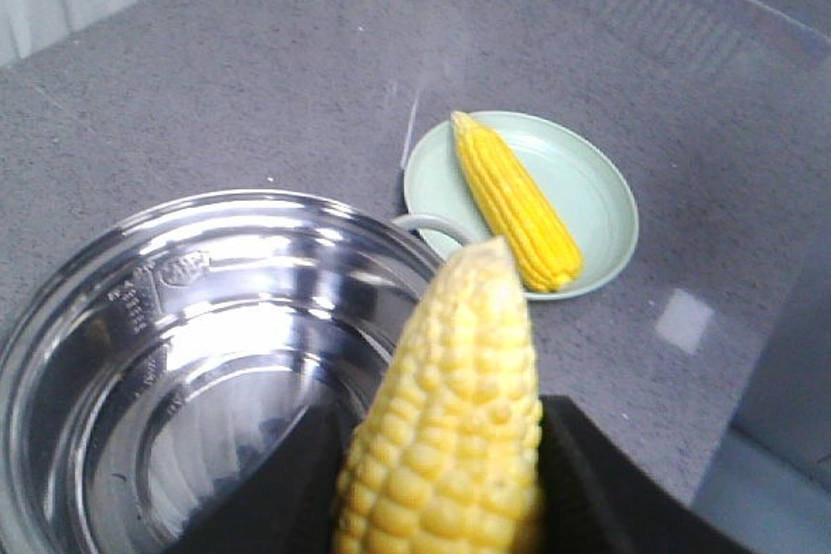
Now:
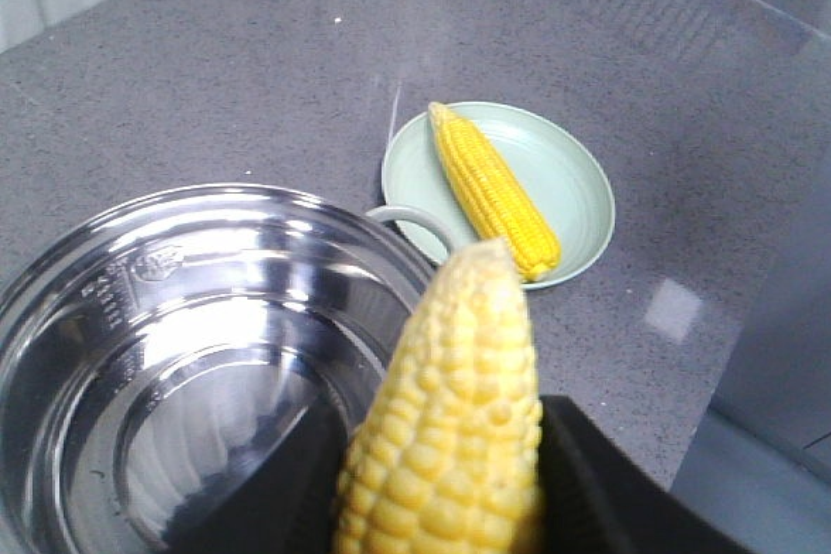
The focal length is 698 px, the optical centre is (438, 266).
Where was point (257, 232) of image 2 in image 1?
[285, 239]
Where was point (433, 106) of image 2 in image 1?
[456, 115]
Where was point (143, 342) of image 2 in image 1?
[166, 346]
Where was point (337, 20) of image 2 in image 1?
[359, 29]
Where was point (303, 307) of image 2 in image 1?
[328, 315]
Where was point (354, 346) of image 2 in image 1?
[377, 355]
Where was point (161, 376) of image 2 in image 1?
[184, 380]
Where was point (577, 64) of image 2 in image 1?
[598, 74]
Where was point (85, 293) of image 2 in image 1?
[111, 296]
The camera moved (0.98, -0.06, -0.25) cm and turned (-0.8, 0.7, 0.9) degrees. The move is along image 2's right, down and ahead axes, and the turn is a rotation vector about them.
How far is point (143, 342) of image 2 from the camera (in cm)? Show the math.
Same point in image 1: (166, 346)
Lens distortion: small
With the camera's turn undone = (166, 346) rotated by (0.8, -0.7, -0.9) degrees = (158, 341)
Shift in x = 158 - 143 = 15 px
Pixels from centre = 158 - 438 = -280 px
Depth = (focal length · move right - pixels from centre · move ahead) / shift = (698 · 0.98 - (-280) · (-0.25)) / 15 = (684.04 - 70) / 15 = 614.04 / 15 = 40.9 cm
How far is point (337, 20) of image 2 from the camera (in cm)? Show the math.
Same point in image 1: (359, 29)
Lens distortion: small
With the camera's turn undone = (359, 29) rotated by (0.8, -0.7, -0.9) degrees = (346, 19)
Shift in x = 346 - 337 = 9 px, too small to triangulate
Depth by eye ≈ 70.0 cm
